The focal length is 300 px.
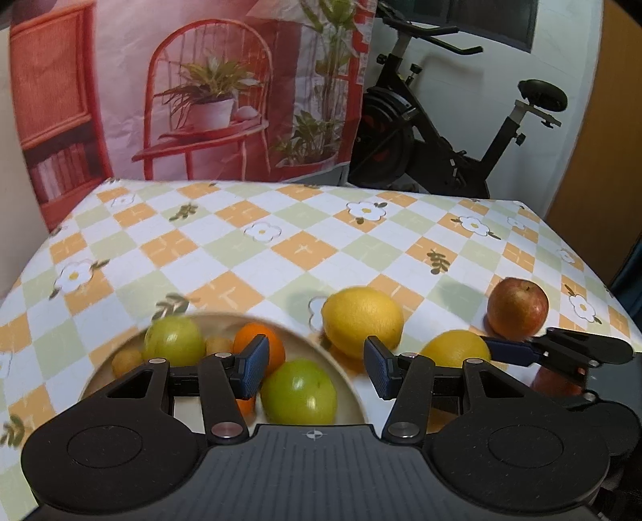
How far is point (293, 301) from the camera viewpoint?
0.910ft

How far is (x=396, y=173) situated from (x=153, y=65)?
3.661 ft

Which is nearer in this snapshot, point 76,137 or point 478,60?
point 76,137

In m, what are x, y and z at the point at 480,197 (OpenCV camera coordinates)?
(0.699, -0.312, 1.116)

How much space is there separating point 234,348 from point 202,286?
105mm

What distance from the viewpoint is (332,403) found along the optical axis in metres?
0.17

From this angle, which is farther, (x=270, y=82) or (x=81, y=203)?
(x=270, y=82)

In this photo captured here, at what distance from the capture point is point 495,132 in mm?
1113

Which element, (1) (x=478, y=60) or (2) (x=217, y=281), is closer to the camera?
(2) (x=217, y=281)

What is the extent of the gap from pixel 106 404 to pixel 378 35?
1527 millimetres

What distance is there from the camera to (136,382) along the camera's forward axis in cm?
8.2

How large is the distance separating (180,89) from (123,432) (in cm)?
81.6

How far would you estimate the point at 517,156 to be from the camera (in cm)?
109.9

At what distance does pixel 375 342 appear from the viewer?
0.14m

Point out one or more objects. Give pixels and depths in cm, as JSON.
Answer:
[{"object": "green apple", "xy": [299, 392], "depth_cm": 16.3}]

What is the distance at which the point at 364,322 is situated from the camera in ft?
0.68

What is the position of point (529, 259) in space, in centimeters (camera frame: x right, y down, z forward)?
(32.7, -1.7, 37.6)

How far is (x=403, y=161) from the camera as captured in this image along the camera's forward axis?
50.33 inches
